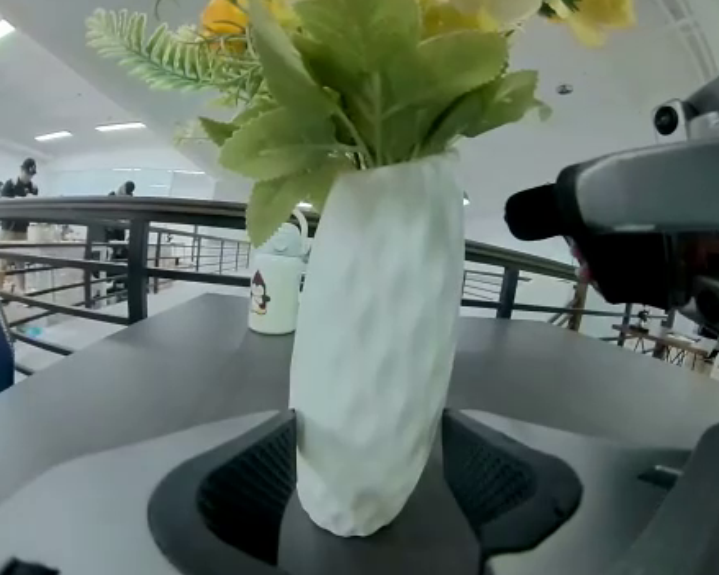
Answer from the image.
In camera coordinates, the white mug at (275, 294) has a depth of 381 mm.
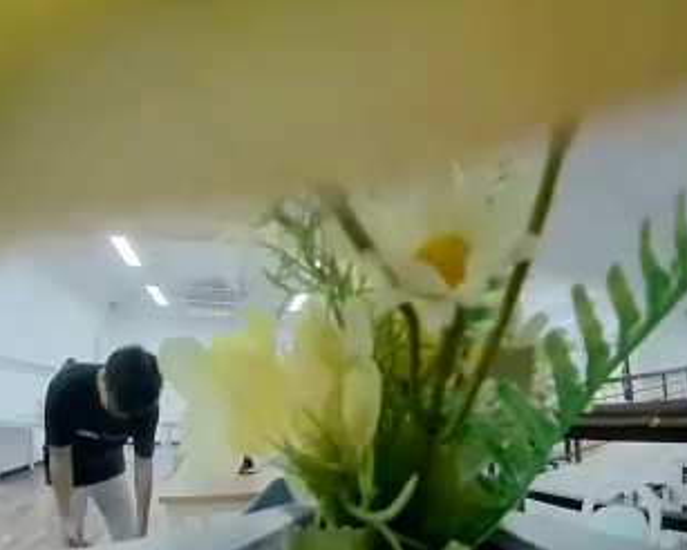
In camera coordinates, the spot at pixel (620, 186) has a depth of 2947 mm.
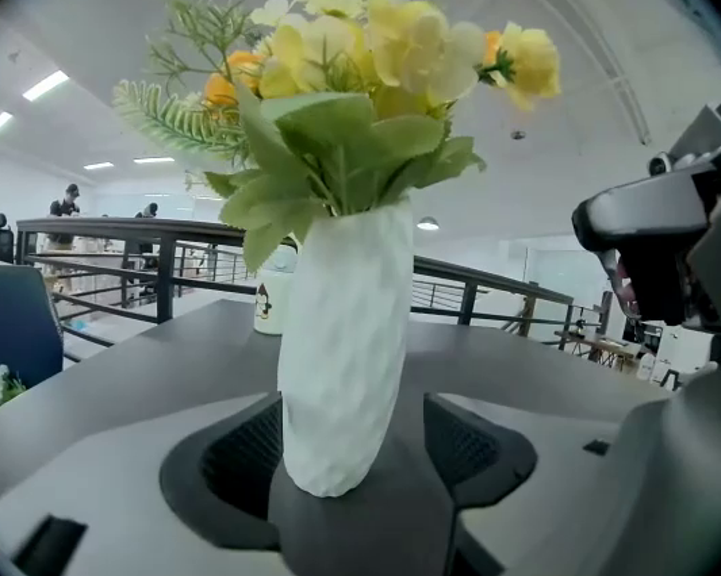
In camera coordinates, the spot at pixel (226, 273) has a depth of 4523 mm.
